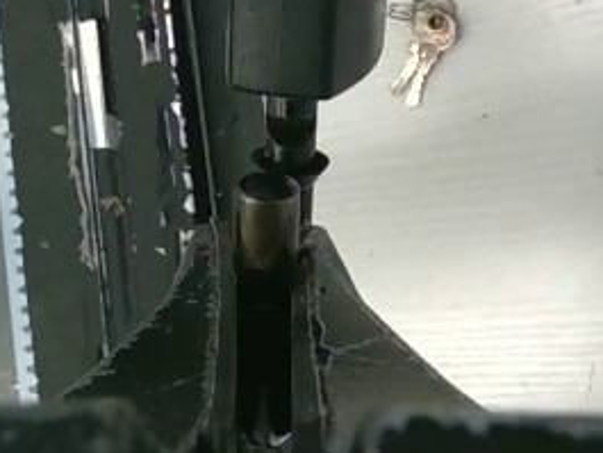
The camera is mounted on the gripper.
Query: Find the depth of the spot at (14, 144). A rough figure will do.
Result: 49 cm
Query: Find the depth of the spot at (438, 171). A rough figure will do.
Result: 39 cm
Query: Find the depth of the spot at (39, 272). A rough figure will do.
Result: 49 cm
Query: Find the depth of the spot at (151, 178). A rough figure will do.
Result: 45 cm
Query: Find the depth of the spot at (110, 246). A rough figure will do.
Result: 47 cm
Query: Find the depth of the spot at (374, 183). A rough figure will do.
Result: 40 cm
